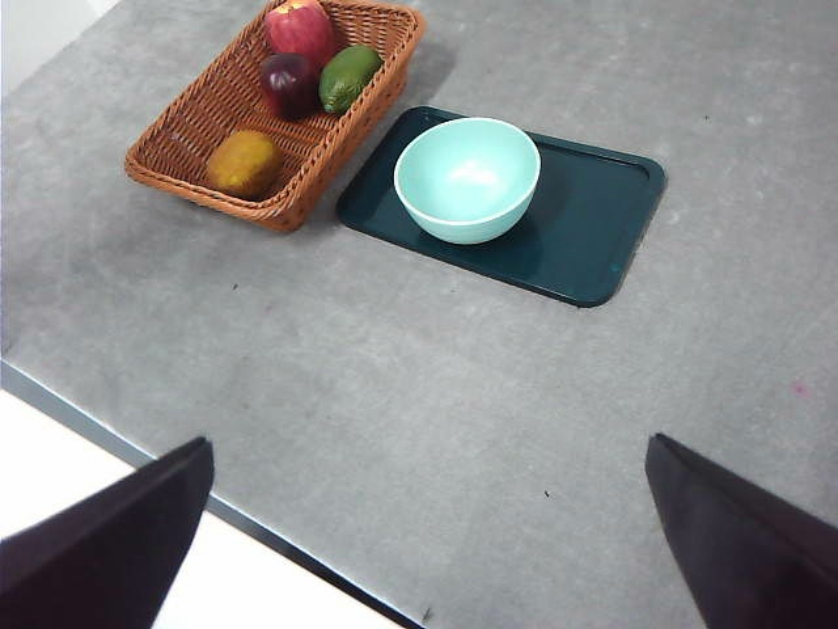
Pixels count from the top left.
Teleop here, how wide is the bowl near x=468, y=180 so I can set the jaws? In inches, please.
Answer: 4.8 inches.
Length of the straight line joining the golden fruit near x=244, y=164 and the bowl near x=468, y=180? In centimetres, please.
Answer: 20.6 centimetres.
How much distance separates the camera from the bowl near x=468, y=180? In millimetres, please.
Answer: 532 millimetres.
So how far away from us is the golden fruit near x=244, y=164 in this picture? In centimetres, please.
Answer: 54.4 centimetres.
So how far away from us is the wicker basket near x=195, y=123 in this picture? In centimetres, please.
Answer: 59.6 centimetres.
